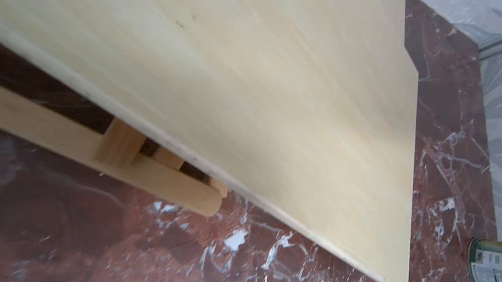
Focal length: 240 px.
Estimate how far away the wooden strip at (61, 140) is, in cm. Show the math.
Real span ~ 1.9 cm
Opposite edges: (56, 152), (71, 120)
Span in pixels = sqrt((71 - 56)**2 + (152 - 120)**2) = 35 px
Depth = focal length * real span / span in pixels = 240 * 1.9 / 35 = 13.0 cm
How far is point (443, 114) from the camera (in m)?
0.41
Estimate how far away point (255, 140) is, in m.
0.14
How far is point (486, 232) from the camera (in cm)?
44.9
